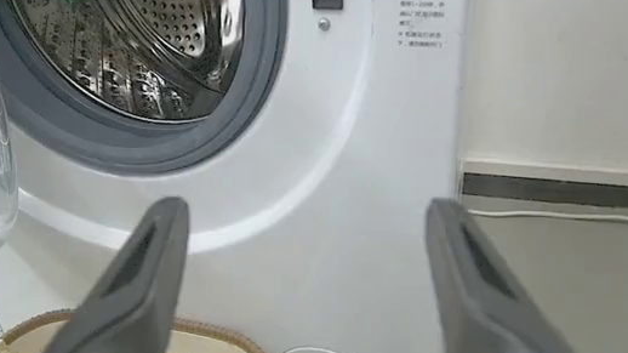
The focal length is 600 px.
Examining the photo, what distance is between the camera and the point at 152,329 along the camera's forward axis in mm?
87

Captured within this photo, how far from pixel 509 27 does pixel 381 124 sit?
1.853ft

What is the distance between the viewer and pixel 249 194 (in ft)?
1.726

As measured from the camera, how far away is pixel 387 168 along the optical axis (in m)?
0.455

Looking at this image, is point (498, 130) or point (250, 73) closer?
point (250, 73)

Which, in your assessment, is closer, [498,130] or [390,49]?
[390,49]

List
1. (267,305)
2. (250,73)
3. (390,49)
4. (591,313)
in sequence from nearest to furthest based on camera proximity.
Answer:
(390,49) → (250,73) → (267,305) → (591,313)

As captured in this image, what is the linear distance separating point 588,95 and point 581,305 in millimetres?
323

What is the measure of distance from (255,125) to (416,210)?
14.7 centimetres

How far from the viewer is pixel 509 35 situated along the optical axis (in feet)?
3.008

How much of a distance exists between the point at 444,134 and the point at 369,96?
0.195 feet

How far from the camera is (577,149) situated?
97.6 centimetres

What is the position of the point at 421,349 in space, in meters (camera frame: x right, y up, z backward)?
(0.097, -0.156, -0.544)

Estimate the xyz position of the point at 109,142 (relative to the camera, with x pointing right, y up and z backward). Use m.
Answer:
(-0.196, 0.033, -0.566)

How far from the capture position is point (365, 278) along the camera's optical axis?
518 mm

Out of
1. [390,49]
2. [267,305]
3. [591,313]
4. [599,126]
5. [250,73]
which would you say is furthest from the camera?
[599,126]

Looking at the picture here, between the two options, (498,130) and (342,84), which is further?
(498,130)

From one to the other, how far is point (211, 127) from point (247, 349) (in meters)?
0.220

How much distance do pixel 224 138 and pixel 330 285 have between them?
0.160 meters

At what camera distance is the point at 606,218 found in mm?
990

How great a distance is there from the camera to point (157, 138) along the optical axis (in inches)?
21.79

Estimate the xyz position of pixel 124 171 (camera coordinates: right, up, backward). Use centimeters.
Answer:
(-18.1, 0.5, -56.2)

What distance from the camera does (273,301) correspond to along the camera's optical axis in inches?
22.15
